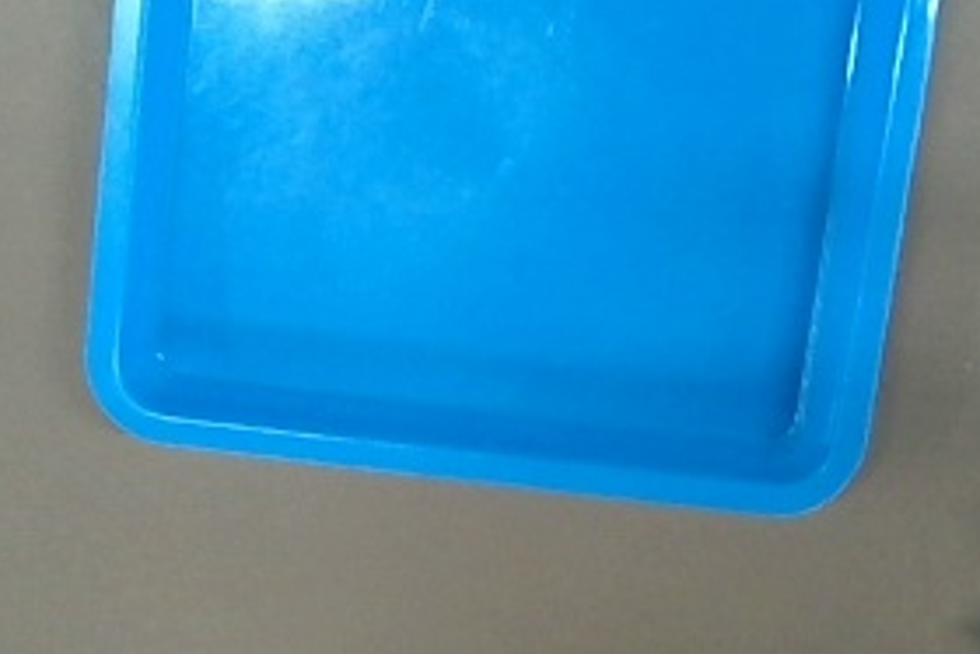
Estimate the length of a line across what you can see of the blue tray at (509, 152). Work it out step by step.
Actual size ≈ 33.6 cm
Edges: (106, 116), (906, 211)
Size in the image = √((906 - 106)² + (211 - 116)²) = 806 px
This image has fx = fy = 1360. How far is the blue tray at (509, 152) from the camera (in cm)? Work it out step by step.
Distance = focal length × actual size / size in the image = 1360 × 33.6 / 806 = 56.7 cm
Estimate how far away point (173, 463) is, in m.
0.606
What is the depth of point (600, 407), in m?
0.607
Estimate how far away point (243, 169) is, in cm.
58.8
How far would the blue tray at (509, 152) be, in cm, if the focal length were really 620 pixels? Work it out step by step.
Distance = focal length × actual size / size in the image = 620 × 33.6 / 806 = 25.8 cm
